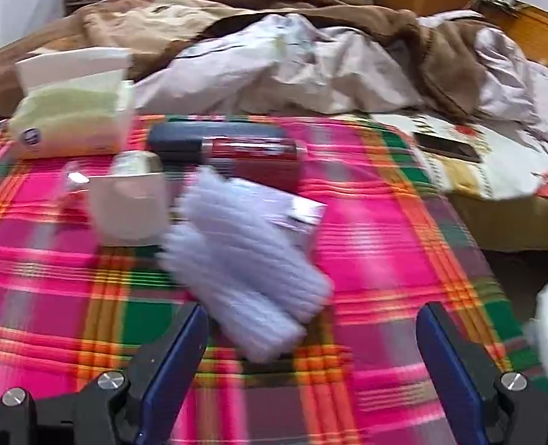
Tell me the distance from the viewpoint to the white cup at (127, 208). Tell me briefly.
25.0 centimetres, roughly.

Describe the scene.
A bright pink plaid cloth covers a surface holding a folded pale lavender cloth, a whitish cup-like item, dark and red cylinders and a few other items. Behind it are rumpled brown and whitish fabrics, with a dark flat object on a patterned surface to the right. Two dark gripper fingers reach in from the bottom.

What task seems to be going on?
The gripper seems to be approaching the folded lavender cloth, perhaps to pick it up.

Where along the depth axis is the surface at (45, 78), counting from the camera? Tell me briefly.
I'd estimate 31.1 centimetres.

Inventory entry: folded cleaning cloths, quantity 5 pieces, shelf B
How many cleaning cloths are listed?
The entry lists 5 pieces.

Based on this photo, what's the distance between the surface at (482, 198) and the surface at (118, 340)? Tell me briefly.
Looks like 66.6 centimetres.

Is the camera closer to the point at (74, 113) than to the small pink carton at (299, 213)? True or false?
false

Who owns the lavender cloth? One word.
Unknown

